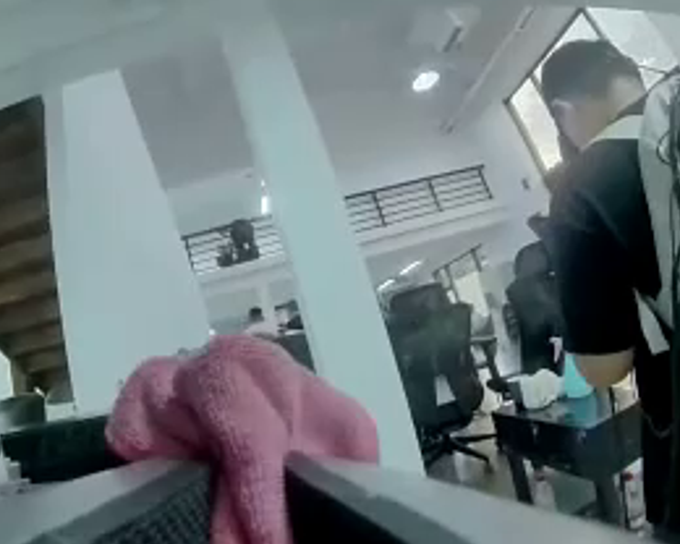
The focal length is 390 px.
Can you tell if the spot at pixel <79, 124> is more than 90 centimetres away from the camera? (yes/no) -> yes
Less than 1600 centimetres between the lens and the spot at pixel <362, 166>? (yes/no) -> yes
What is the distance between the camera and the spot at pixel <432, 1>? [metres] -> 1.86 metres
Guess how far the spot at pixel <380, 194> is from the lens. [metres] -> 7.69 metres
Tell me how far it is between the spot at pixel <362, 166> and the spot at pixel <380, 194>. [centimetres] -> 66 centimetres
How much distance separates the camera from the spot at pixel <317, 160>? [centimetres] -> 131 centimetres
